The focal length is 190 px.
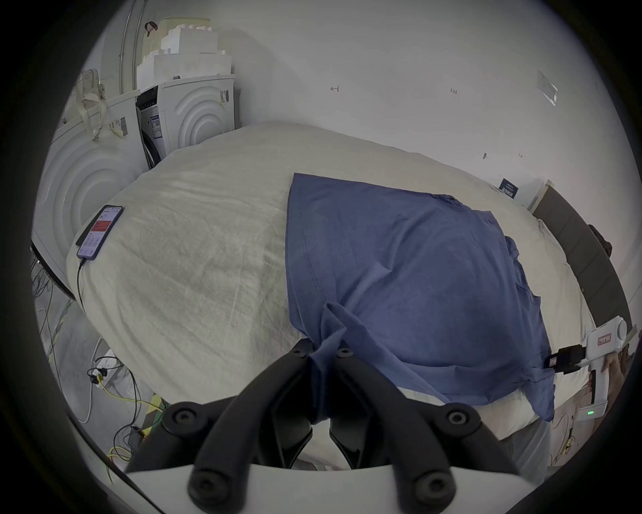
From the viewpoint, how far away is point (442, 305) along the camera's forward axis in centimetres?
23.7

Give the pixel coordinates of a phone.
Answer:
(99, 232)

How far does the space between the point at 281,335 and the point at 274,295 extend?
51 millimetres

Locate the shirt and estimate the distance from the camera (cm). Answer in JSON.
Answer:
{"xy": [399, 270], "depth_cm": 26.9}

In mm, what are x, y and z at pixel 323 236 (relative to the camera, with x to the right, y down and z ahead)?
(3, -34, 297)

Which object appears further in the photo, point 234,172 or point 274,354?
point 234,172

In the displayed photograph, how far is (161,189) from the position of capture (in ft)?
1.132

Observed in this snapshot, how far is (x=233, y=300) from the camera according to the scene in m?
0.212

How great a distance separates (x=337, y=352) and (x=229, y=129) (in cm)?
128.2

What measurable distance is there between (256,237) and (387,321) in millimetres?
224

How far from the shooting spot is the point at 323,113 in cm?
89.5

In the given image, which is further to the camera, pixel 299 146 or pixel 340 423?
pixel 299 146

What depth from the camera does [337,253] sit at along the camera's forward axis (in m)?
0.277

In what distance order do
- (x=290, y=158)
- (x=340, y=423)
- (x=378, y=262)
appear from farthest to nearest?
(x=290, y=158) → (x=378, y=262) → (x=340, y=423)

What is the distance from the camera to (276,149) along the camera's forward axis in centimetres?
54.9

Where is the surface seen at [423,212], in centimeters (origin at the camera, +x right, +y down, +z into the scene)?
(23.0, -10.1, 38.3)

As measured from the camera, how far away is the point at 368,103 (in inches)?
31.29

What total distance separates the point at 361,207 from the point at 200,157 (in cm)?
53.2

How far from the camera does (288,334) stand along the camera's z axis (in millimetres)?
196
